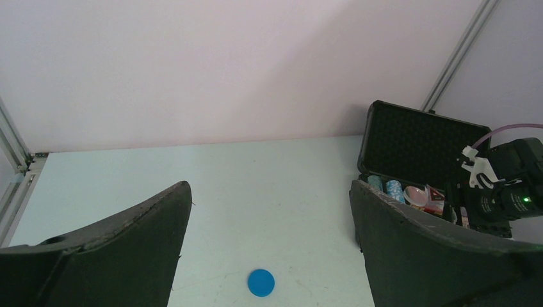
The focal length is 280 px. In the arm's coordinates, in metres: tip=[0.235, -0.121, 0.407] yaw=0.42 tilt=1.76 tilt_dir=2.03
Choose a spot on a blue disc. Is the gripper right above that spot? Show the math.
Blue disc: pixel (261, 281)
Where the gripper would land: below the picture
Error right in the picture ≈ 0.043 m
Error up in the picture ≈ 0.142 m
Picture right, in the arm's axes = (cos(yaw), sin(yaw)) = (cos(0.42), sin(0.42)) = (0.913, 0.408)
Picture up, in the arm's axes = (-sin(yaw), cos(yaw)) = (-0.408, 0.913)
Move = error right × picture right + error up × picture up = 0.043 × (0.913, 0.408) + 0.142 × (-0.408, 0.913) = (-0.019, 0.147) m
Goal = tip + move = (0.235, -0.121) + (-0.019, 0.147) = (0.216, 0.026) m
Distance to move = √((-0.019)² + 0.147²) = 0.148 m
Lined up (within 0.02 m)? 0.148 ≥ 0.02, so no
